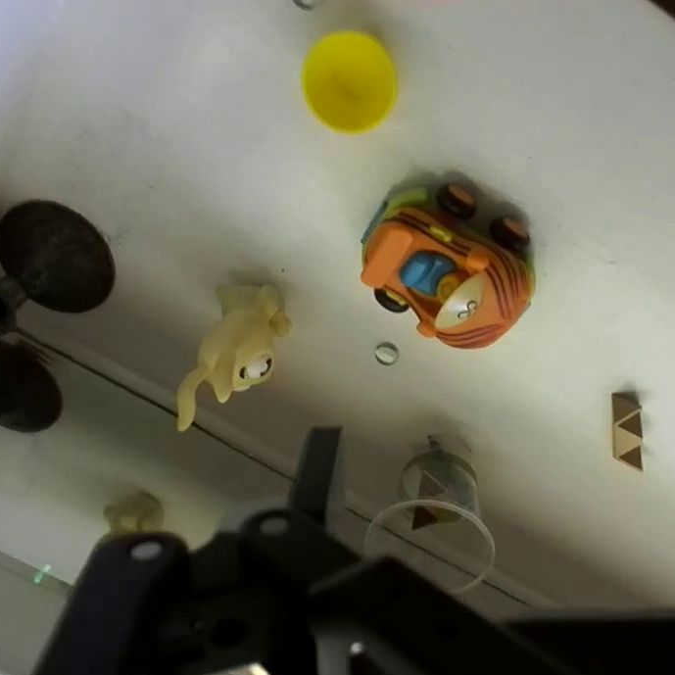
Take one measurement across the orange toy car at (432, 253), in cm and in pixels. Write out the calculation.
Real size ~ 11.6 cm
Endpoints: (374, 218), (525, 310)
Size in pixels = sqrt((525 - 374)**2 + (310 - 218)**2) = 177 px
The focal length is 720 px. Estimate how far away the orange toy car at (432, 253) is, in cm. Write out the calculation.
Distance from the camera = focal length * real size / size in pixels = 720 * 11.6 / 177 = 47.2 cm
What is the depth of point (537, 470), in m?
0.612
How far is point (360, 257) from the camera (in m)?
0.529
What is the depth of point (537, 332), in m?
0.539
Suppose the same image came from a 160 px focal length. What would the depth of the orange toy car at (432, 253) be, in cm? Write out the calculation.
Distance from the camera = focal length * real size / size in pixels = 160 * 11.6 / 177 = 10.5 cm
